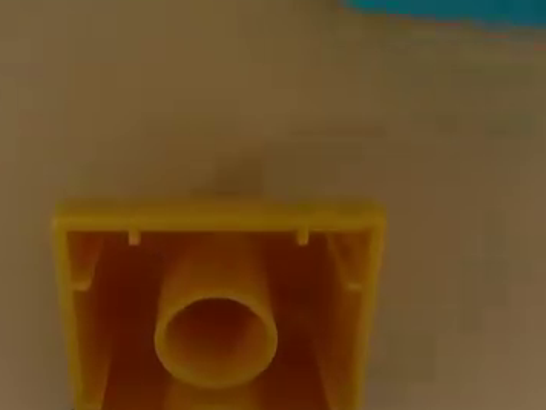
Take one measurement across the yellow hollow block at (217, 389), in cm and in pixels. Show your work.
Physical size ≈ 3.4 cm
Edges: (74, 389), (361, 389)
Apparent size = 361 − 74 = 287 px
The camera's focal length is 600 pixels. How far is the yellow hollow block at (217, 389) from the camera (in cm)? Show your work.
Distance from the camera = focal length × physical size / apparent size = 600 × 3.4 / 287 = 7.1 cm
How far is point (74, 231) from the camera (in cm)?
6.7
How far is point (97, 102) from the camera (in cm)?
8.5
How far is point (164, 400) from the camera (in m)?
0.075
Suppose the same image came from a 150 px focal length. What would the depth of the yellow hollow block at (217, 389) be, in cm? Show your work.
Distance from the camera = focal length × physical size / apparent size = 150 × 3.4 / 287 = 1.8 cm
